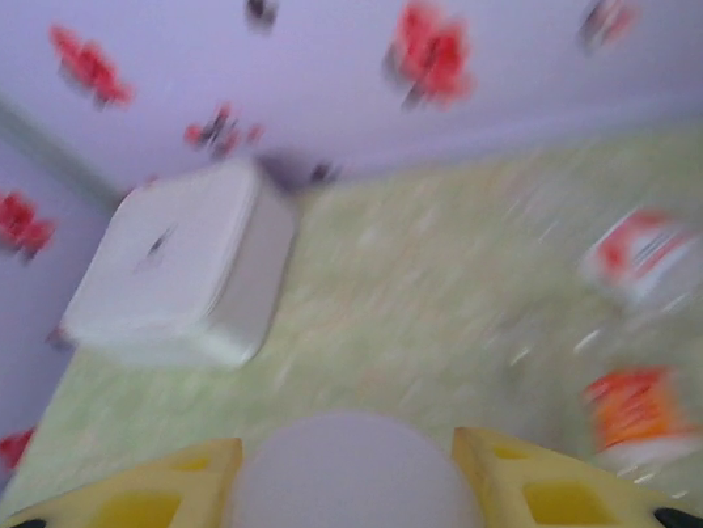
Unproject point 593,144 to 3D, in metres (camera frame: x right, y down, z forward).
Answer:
(0.233, -0.115, 0.494)

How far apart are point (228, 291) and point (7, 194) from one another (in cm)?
45.5

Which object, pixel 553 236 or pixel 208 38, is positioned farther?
pixel 208 38

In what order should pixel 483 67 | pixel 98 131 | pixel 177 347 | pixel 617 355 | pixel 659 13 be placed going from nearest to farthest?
1. pixel 617 355
2. pixel 659 13
3. pixel 483 67
4. pixel 177 347
5. pixel 98 131

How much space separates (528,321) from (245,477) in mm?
389

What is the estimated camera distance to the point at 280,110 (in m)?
0.611

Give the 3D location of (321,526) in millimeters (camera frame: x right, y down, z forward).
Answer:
(-4, 36, 70)

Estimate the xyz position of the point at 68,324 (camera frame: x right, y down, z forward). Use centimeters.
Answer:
(-33.9, 7.2, 59.9)

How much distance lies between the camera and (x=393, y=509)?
0.072 meters

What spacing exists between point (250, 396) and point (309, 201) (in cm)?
25.7

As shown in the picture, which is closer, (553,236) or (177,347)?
(553,236)

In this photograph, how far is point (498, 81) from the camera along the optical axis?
51.1cm

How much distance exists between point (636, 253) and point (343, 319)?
27.4cm

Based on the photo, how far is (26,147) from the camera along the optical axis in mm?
746

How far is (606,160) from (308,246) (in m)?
0.327

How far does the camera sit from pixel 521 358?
1.364ft

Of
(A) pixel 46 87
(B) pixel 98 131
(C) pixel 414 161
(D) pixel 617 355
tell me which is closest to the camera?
(D) pixel 617 355

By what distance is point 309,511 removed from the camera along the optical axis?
2.84 inches

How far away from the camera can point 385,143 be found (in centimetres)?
61.9

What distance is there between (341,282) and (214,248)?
0.140 meters

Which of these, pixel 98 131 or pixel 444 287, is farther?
pixel 98 131

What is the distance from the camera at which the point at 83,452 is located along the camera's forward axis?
604mm

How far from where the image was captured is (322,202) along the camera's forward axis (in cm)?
63.9
